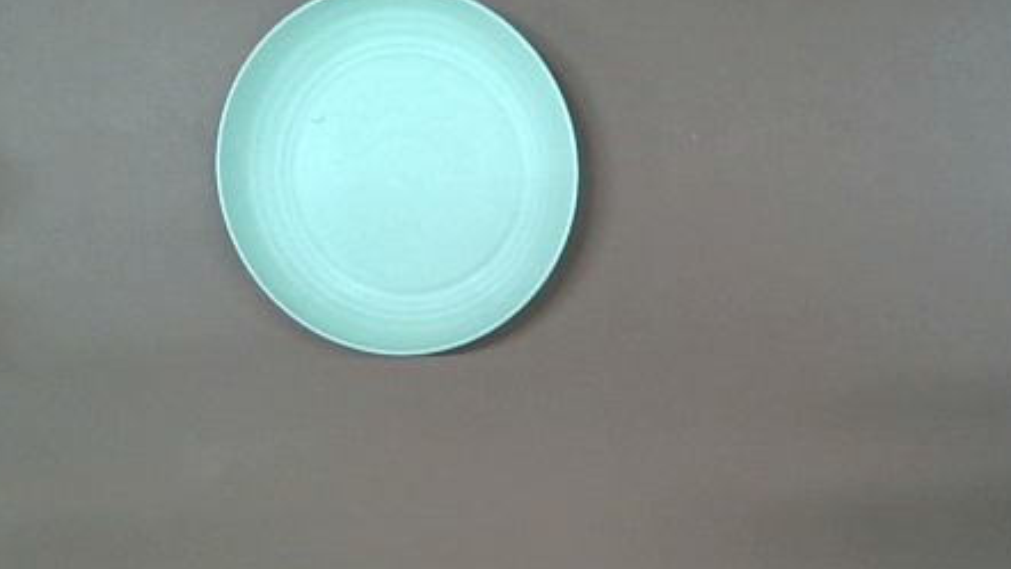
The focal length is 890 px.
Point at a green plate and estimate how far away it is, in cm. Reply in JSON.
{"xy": [396, 147], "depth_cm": 56.5}
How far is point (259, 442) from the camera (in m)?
0.607
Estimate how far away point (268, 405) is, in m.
0.603
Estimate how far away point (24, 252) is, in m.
0.596
